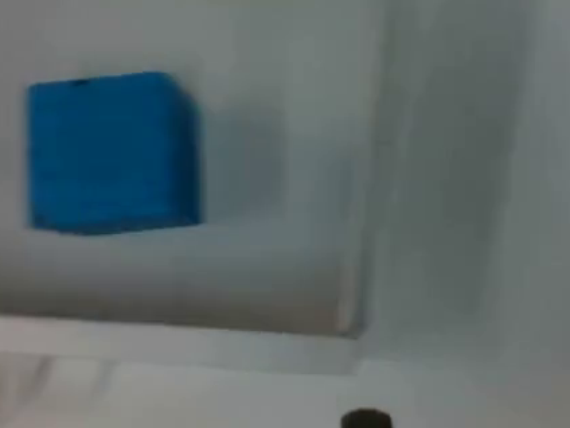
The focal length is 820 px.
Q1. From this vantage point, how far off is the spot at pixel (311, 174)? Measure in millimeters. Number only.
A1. 347

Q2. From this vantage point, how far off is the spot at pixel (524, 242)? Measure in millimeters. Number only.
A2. 326

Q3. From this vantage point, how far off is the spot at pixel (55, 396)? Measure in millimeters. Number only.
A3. 341

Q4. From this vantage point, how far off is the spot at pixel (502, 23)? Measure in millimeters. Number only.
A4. 350

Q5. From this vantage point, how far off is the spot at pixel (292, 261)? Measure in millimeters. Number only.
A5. 339

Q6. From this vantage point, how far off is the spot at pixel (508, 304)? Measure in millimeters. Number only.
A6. 322

